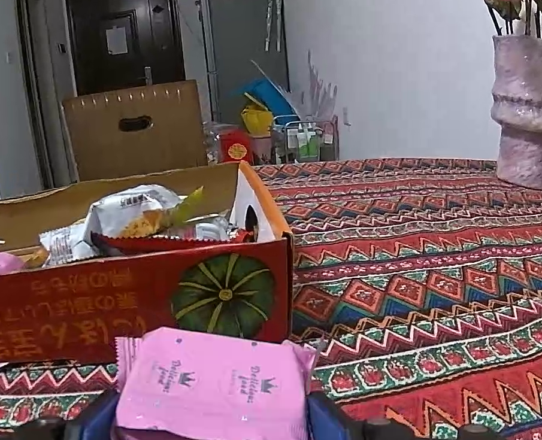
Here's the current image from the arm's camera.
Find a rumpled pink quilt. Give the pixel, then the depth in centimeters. Rumpled pink quilt not visible
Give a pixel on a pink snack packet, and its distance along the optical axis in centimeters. (214, 390), 12 centimetres
